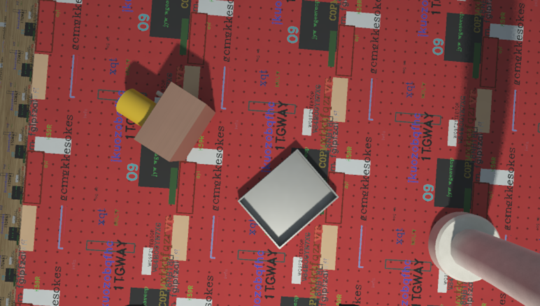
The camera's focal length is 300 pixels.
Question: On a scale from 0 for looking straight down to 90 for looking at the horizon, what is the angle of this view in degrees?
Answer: Roughly 2 degrees

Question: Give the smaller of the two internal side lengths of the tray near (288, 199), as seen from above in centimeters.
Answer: Roughly 8.0 centimetres

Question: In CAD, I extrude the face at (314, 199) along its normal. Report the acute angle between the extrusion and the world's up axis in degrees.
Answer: Roughly 0 degrees

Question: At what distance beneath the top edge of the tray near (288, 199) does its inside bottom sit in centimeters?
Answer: Roughly 1.3 centimetres

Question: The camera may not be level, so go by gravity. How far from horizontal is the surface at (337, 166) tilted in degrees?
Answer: Roughly 0 degrees

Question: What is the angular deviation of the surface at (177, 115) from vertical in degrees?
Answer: Roughly 90 degrees

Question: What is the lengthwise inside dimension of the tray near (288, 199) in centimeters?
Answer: Roughly 10.1 centimetres

